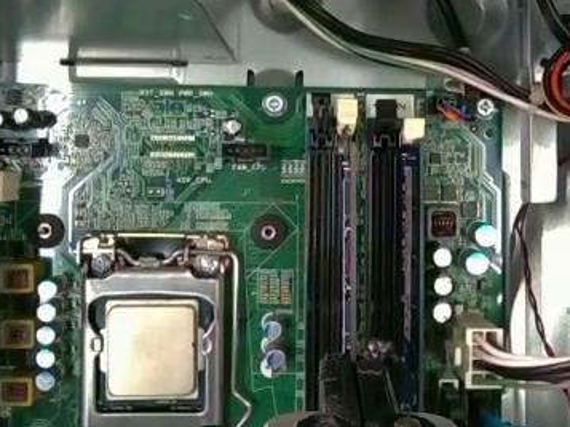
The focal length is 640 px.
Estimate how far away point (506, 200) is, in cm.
22.7
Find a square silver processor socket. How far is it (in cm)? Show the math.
Location: (152, 355)
Edge pixels: (150, 299), (150, 399)
Apparent span = 399 - 299 = 100 px
Actual span: about 3.3 cm
Depth = focal length * actual span / apparent span = 640 * 3.3 / 100 = 21.1 cm
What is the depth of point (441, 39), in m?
0.231
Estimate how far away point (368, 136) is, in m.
0.211
